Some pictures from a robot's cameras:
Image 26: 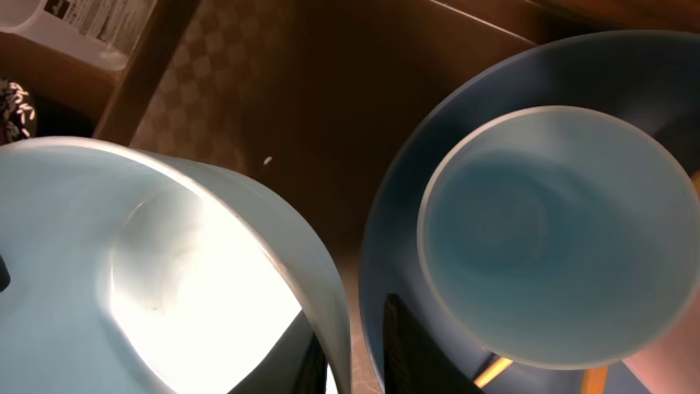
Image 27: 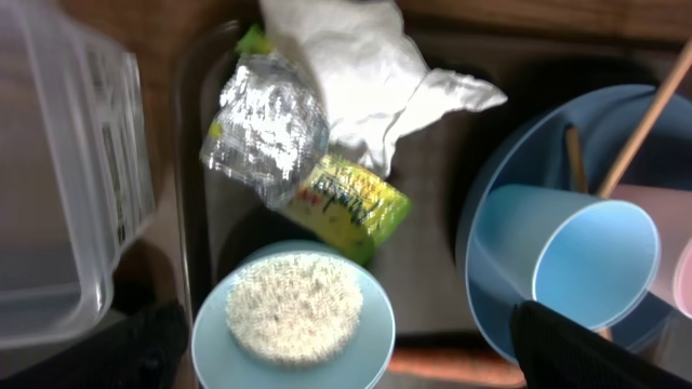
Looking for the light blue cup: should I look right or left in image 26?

right

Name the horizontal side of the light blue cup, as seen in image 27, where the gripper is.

right

